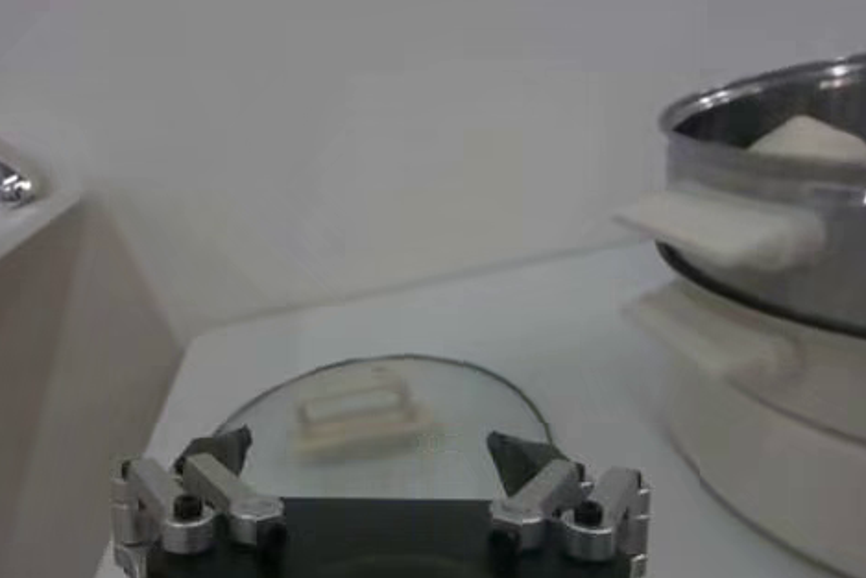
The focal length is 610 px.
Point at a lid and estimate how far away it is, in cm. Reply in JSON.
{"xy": [372, 427], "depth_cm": 45.2}
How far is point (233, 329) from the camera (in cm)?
72.5
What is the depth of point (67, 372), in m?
0.765
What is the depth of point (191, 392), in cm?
61.5
